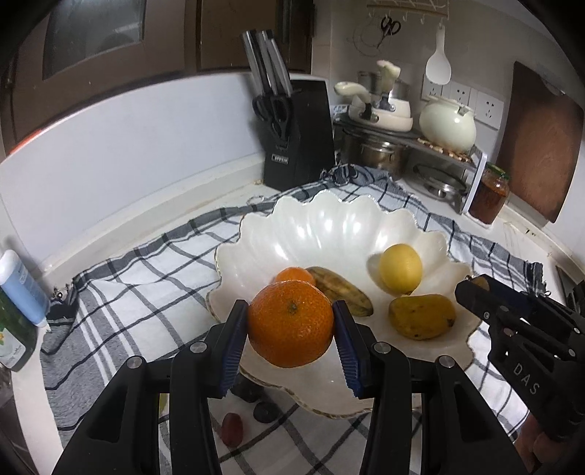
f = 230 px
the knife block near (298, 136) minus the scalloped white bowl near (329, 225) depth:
60 mm.
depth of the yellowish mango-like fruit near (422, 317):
190 mm.
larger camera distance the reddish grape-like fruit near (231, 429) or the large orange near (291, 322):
The reddish grape-like fruit.
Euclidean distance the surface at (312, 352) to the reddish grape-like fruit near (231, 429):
124 mm.
